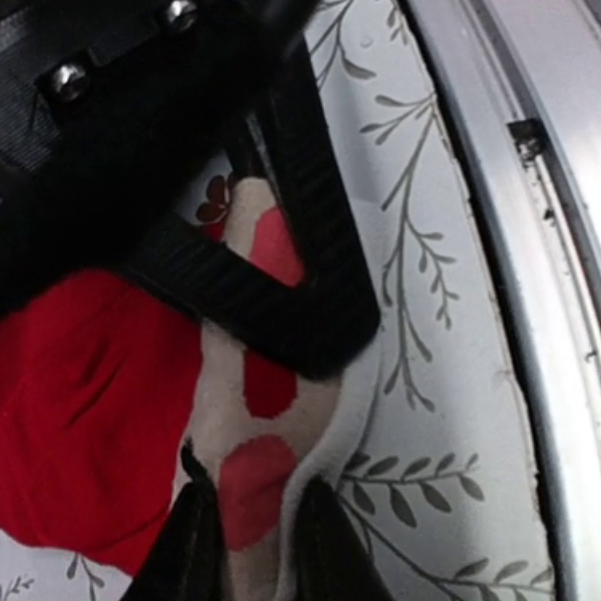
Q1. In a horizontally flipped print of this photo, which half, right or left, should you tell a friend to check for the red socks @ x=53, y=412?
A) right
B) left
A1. A

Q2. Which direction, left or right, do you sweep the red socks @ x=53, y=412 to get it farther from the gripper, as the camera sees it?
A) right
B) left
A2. B

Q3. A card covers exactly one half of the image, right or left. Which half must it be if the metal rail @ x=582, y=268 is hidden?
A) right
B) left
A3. A

